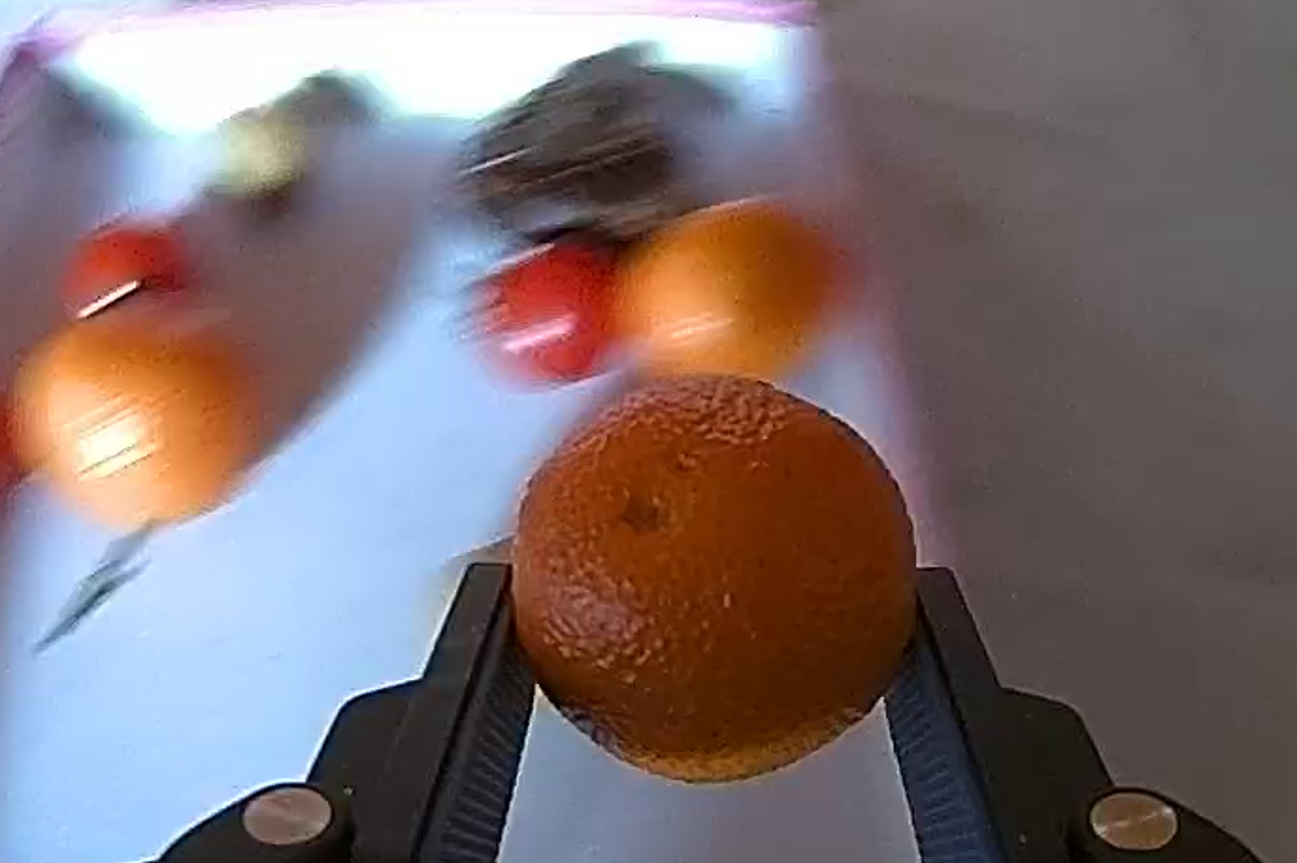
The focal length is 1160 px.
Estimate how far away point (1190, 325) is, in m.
0.253
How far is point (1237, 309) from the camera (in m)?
0.258
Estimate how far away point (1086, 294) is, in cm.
25.4
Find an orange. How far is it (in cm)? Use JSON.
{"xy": [707, 545], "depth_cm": 9.7}
